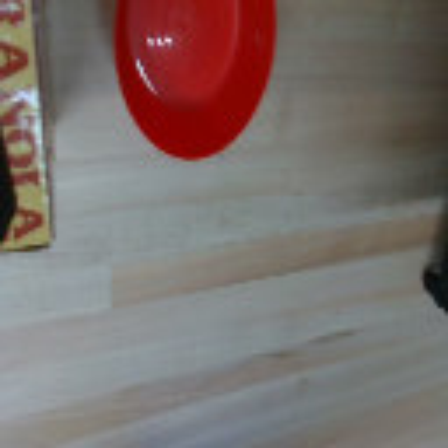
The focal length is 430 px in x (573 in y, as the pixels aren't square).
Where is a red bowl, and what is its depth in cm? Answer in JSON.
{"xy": [194, 71], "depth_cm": 35.0}
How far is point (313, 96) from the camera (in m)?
0.394
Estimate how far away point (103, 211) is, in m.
0.357
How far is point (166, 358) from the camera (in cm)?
42.8
